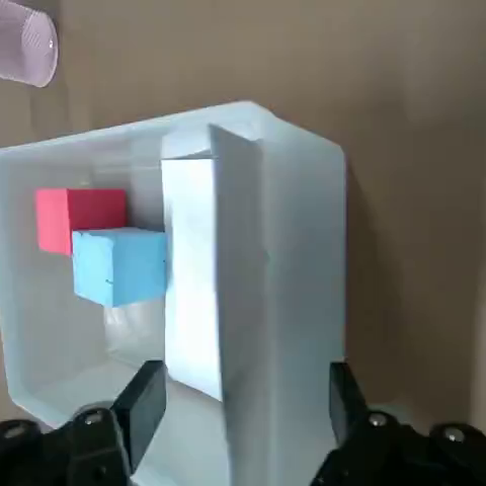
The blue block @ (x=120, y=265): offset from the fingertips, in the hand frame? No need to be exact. left by 12 centimeters, up by 1 centimeter and forward by 18 centimeters
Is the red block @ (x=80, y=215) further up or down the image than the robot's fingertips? up
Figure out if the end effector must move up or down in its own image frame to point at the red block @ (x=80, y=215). up
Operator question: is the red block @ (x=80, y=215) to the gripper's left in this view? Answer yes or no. yes
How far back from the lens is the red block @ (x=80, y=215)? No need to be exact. 36 centimeters
